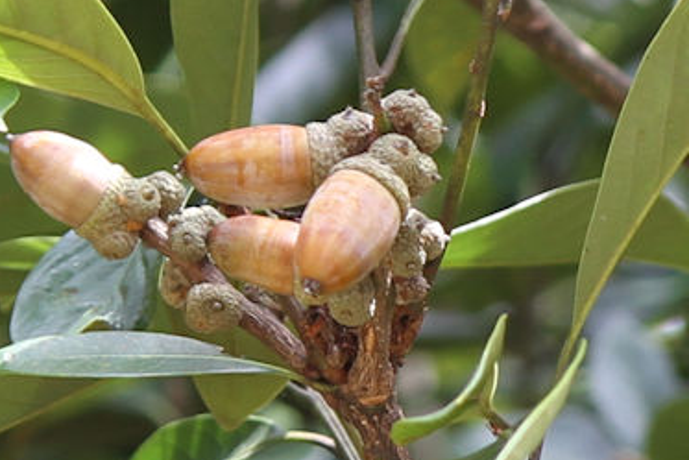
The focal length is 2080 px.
(1) please estimate depth for the acorn near (274, 159)
Measure in inches.
Solution: 11.9 inches
(2) distance camera the scaly acorn cap near (379, 176)
Measure in inches.
Solution: 11.5 inches
(3) I'd like the distance from the camera to the acorn cluster near (263, 209). Measure in inches.
Solution: 12.5 inches
(4) Taking 20 inches as the threshold, is the thin stem near (248, 307) beyond it from the camera?
Solution: No
(5) More than 6 inches between the camera and the green leaf near (117, 357)?
Solution: Yes
(6) In three-dimensional space, how far apart are the scaly acorn cap near (379, 176) and the acorn cluster near (263, 209) in inches?
Solution: 1.2 inches
(7) Is the spot at (394, 130) nearer than 6 inches to the camera or not?
Solution: No
(8) Compute the depth of the spot at (207, 161) in camera coordinates. Measure in inches.
Solution: 12.0 inches
